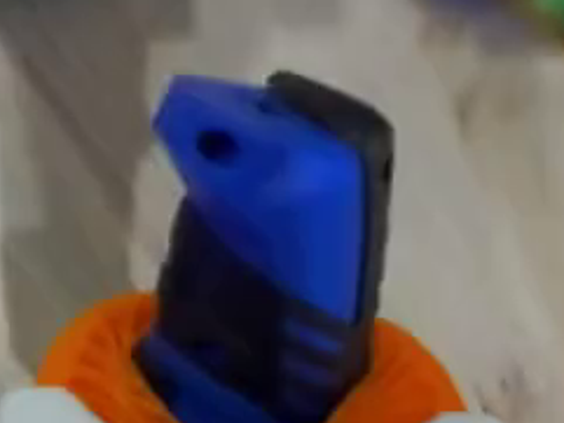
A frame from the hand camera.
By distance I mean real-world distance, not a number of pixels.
the point at (x=443, y=8) → the point at (x=43, y=286) length: 19 centimetres.
the point at (x=10, y=115) or the point at (x=326, y=274) in front: The point at (x=326, y=274).
the point at (x=443, y=8) z-depth: 35 centimetres.
